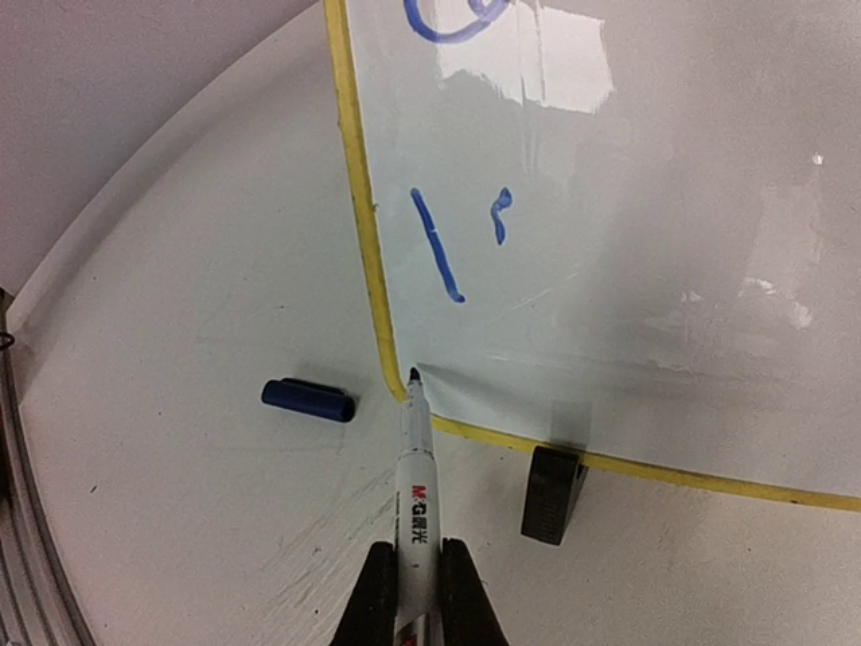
(1) The dark blue marker cap is how far from the camera?
Solution: The depth is 19 cm.
(2) Estimate the camera's range to the white marker.
Solution: 9 cm from the camera.
